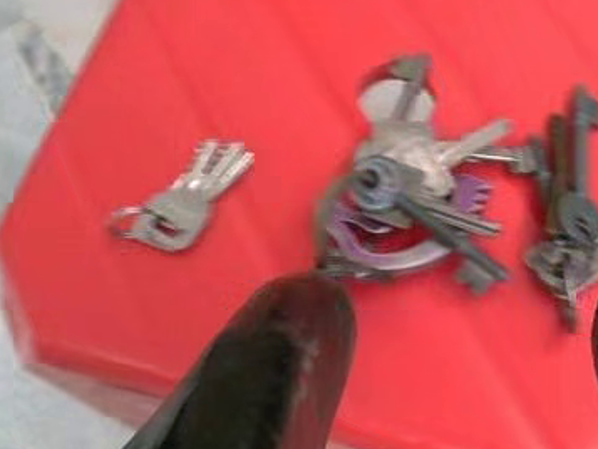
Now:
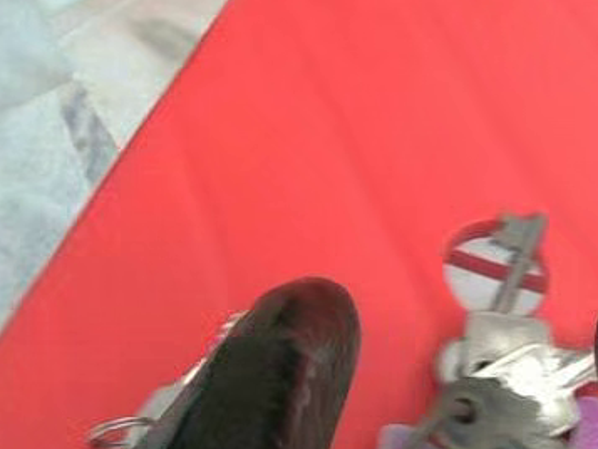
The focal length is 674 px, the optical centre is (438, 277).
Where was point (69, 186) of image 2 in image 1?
[35, 119]
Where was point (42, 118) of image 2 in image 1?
[0, 57]
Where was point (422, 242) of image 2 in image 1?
[341, 80]
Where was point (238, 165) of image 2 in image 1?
[193, 32]
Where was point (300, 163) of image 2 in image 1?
[241, 27]
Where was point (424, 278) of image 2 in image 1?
[342, 104]
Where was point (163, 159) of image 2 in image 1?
[133, 32]
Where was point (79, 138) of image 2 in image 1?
[39, 74]
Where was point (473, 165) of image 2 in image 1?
[375, 19]
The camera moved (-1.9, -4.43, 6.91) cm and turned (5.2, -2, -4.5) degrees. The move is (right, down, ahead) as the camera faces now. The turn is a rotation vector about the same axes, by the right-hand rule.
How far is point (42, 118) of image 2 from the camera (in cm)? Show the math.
Match in image 1: (0, 57)
Lens distortion: small
With the camera's turn undone = (0, 57) rotated by (-5.2, 2, 4.5) degrees = (59, 96)
Shift in y = 96 - 118 = -22 px
Pixels from centre = 96 - 277 = -181 px
Depth = (focal length * move down - pixels from centre * move ahead) / shift = (674 * (-4.43) - (-181) * 6.91) / (-22) = (-2985.82 - (-1250.71)) / (-22) = -1735.11 / (-22) = 78.9 cm
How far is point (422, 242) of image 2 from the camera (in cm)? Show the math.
Match in image 1: (341, 80)
Lens distortion: small
With the camera's turn undone = (341, 80) rotated by (-5.2, 2, 4.5) degrees = (380, 140)
Shift in y = 140 - 242 = -102 px
Pixels from centre = 140 - 277 = -137 px
Depth = (focal length * move down - pixels from centre * move ahead) / shift = (674 * (-4.43) - (-137) * 6.91) / (-102) = (-2985.82 - (-946.67)) / (-102) = -2039.15 / (-102) = 20.0 cm
